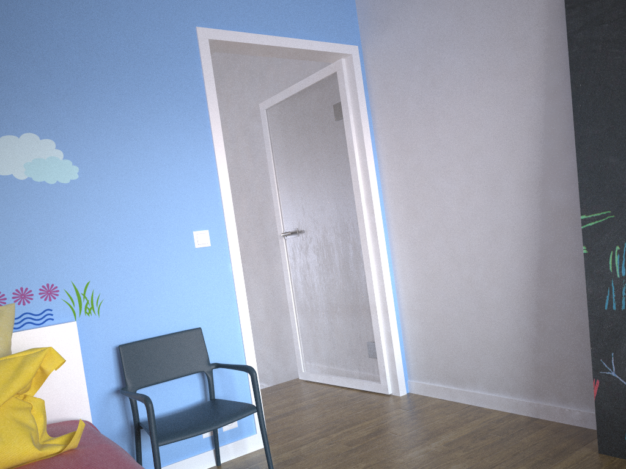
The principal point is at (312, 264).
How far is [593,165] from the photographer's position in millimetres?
2113

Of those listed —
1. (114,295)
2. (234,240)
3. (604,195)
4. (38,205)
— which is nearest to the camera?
(604,195)

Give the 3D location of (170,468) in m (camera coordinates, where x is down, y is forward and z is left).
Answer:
(0.93, 2.47, 0.65)

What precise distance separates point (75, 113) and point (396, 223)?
1.81 m

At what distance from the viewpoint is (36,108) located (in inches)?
88.7

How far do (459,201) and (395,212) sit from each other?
19.2 inches

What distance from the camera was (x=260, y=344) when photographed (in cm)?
489

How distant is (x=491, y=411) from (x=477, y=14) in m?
1.97

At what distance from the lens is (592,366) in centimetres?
215

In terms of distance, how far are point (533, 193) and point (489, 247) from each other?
1.17ft

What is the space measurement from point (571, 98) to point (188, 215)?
1774 millimetres

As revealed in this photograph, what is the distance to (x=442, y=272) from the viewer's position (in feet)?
9.81

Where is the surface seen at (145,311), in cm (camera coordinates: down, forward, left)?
(22, 246, 76)

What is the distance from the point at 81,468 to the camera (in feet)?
4.86

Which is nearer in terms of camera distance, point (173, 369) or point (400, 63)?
point (173, 369)

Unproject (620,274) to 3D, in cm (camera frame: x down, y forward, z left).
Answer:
(4, 205, -116)

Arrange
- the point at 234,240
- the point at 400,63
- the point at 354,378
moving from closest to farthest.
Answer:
the point at 234,240 → the point at 400,63 → the point at 354,378

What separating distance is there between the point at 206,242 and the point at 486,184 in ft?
4.61

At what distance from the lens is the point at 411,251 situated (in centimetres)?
316

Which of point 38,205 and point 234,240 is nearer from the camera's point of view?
point 38,205

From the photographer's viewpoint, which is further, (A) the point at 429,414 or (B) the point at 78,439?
(A) the point at 429,414

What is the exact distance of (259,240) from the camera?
183 inches

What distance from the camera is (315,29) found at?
3083 mm
